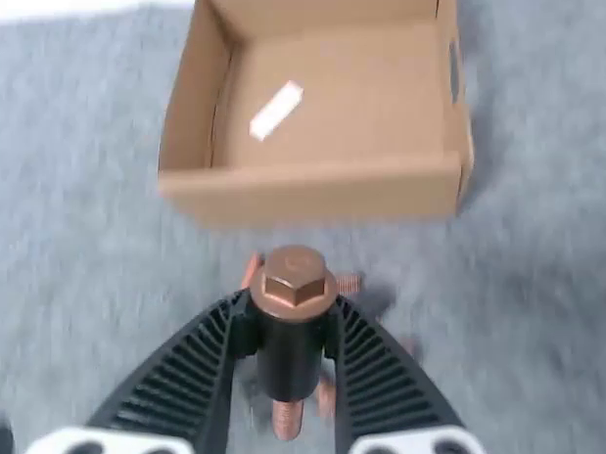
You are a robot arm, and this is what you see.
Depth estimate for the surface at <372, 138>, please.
33.3 cm
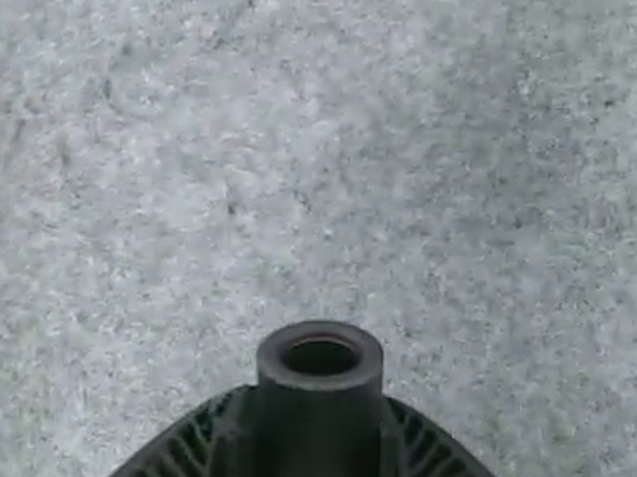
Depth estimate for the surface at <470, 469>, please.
10.7 cm
